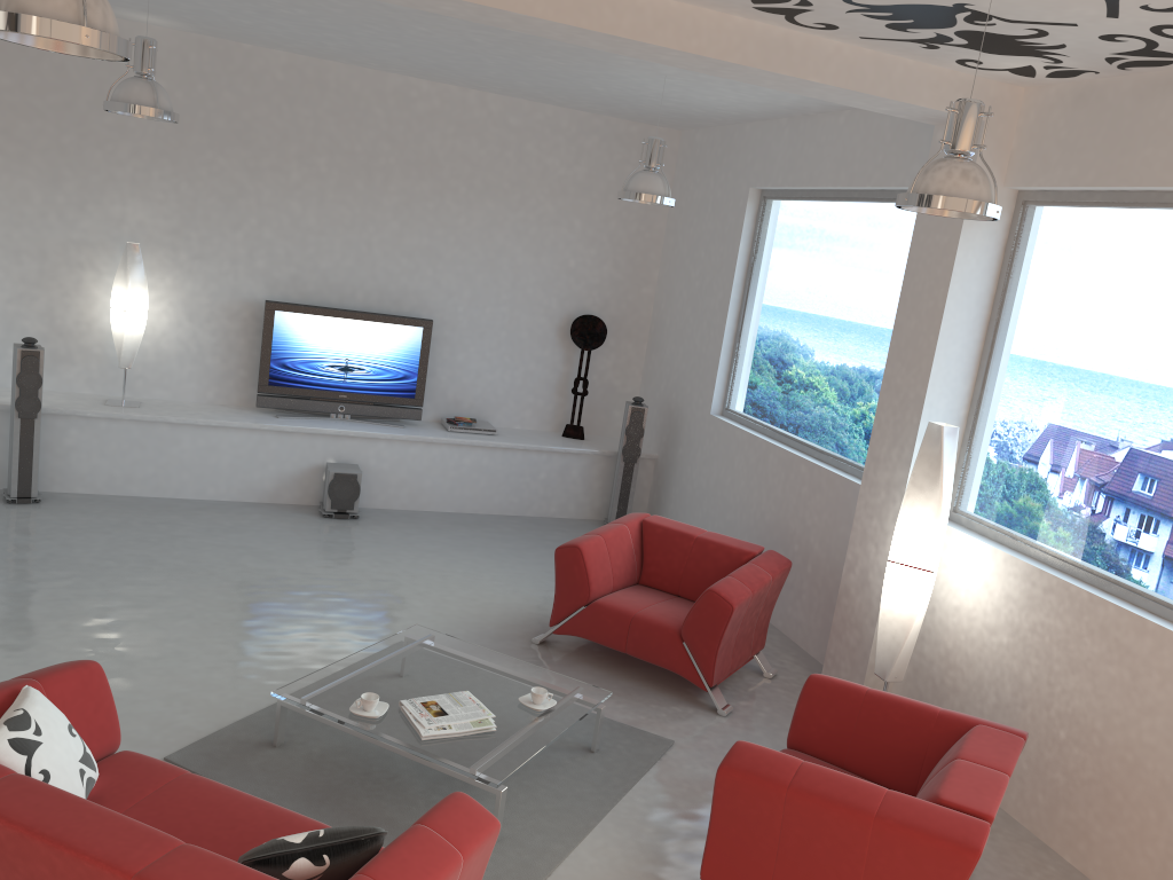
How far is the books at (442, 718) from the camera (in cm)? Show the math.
Edges: (408, 720), (489, 709)
Real size ~ 35.6 cm
Size in the image = sqrt((489 - 408)**2 + (720 - 709)**2) = 82 px
Focal length ~ 1020 px
Depth = focal length * real size / size in the image = 1020 * 35.6 / 82 = 442.8 cm
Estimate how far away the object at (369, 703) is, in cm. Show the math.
Edges: (350, 706), (389, 706)
Real size ~ 16.9 cm
Size in the image = 389 - 350 = 39 px
Depth = focal length * real size / size in the image = 1020 * 16.9 / 39 = 442.0 cm
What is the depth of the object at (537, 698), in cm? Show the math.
Edges: (523, 706), (547, 690)
Real size ~ 13.2 cm
Size in the image = sqrt((547 - 523)**2 + (706 - 690)**2) = 29 px
Depth = focal length * real size / size in the image = 1020 * 13.2 / 29 = 464.3 cm
